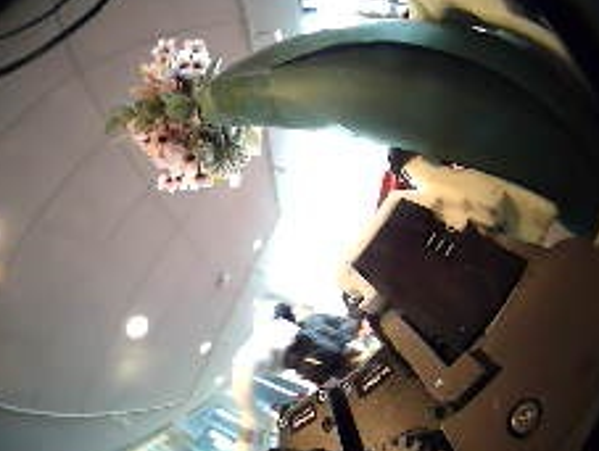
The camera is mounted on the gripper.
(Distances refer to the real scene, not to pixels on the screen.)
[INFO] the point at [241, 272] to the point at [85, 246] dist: 263cm.
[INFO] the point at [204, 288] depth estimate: 244cm.
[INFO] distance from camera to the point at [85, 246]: 93cm.
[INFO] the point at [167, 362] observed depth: 178cm.
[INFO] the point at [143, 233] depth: 146cm.
